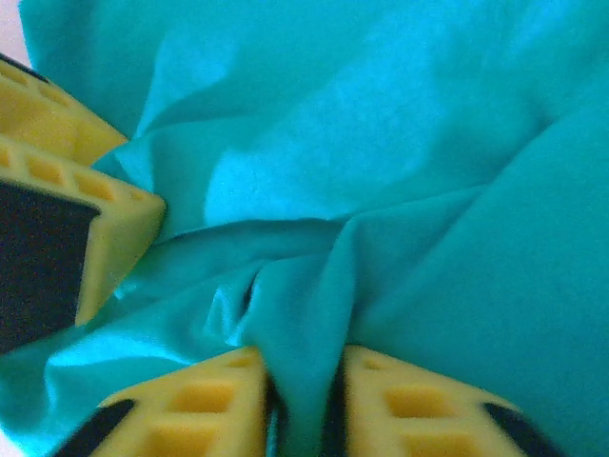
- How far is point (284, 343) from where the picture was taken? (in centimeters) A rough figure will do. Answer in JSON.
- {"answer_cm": 9}
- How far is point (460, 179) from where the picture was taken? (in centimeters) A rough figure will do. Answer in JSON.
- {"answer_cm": 10}
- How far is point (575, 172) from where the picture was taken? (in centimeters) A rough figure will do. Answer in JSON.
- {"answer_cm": 9}
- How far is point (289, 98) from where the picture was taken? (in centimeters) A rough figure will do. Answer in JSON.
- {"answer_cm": 12}
